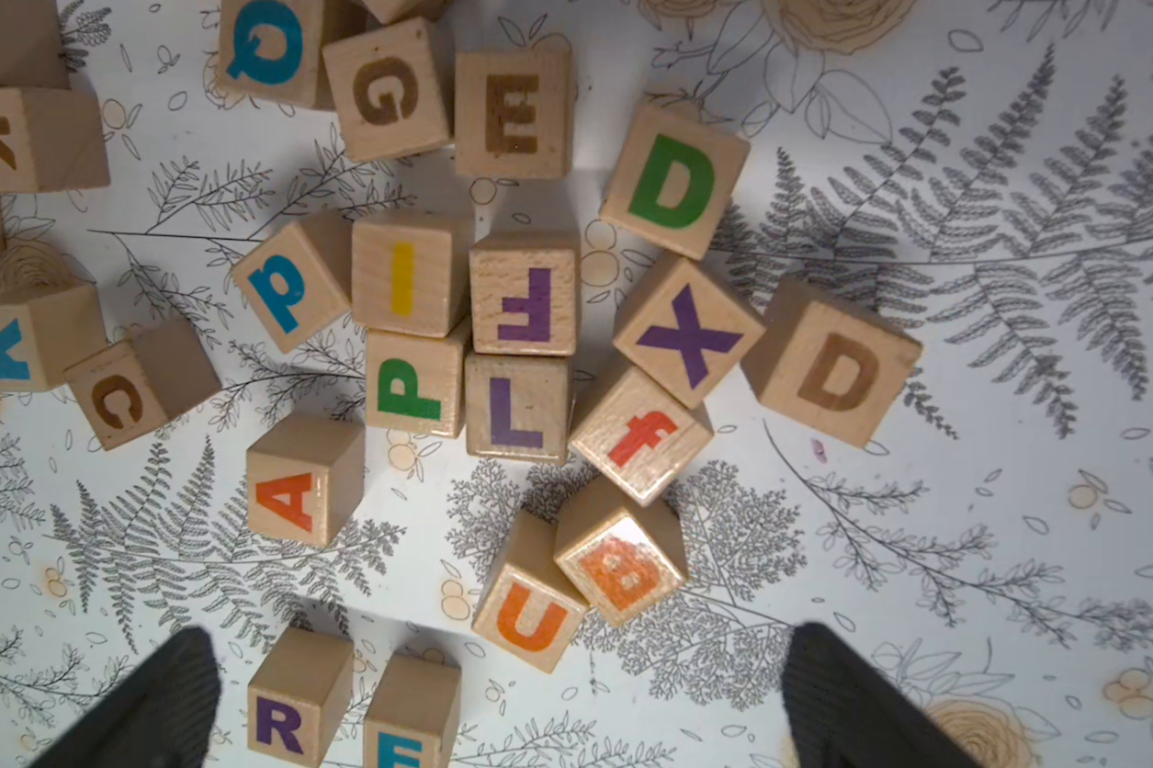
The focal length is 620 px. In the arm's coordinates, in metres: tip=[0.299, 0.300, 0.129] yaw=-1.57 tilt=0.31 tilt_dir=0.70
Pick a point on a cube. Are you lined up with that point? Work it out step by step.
Cube: at (303, 462)
Spot straight below the gripper: (557, 427)
Error right in the picture ≈ -0.080 m
Error up in the picture ≈ -0.019 m
Picture right, in the arm's axes = (cos(yaw), sin(yaw)) = (cos(-1.57), sin(-1.57)) = (0.001, -1.000)
Picture up, in the arm's axes = (-sin(yaw), cos(yaw)) = (1.000, 0.001)
Move = error right * picture right + error up * picture up = -0.080 * (0.001, -1.000) + (-0.019) * (1.000, 0.001) = (-0.019, 0.080) m
New position = tip + move = (0.299, 0.300) + (-0.019, 0.080) = (0.280, 0.380) m
Length of the move = sqrt((-0.019)^2 + 0.080^2) = 0.082 m
Lined up (within 0.02 m)? 0.082 >= 0.02, so no
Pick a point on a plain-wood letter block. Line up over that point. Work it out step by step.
Plain-wood letter block: at (830, 363)
Spot straight below the gripper: (557, 427)
Error right in the picture ≈ 0.069 m
Error up in the picture ≈ 0.023 m
Picture right, in the arm's axes = (cos(yaw), sin(yaw)) = (cos(-1.57), sin(-1.57)) = (0.001, -1.000)
Picture up, in the arm's axes = (-sin(yaw), cos(yaw)) = (1.000, 0.001)
Move = error right * picture right + error up * picture up = 0.069 * (0.001, -1.000) + 0.023 * (1.000, 0.001) = (0.023, -0.069) m
New position = tip + move = (0.299, 0.300) + (0.023, -0.069) = (0.322, 0.231) m
Length of the move = sqrt(0.023^2 + (-0.069)^2) = 0.073 m
Lined up to begin with (within 0.02 m)? 0.073 >= 0.02, so no
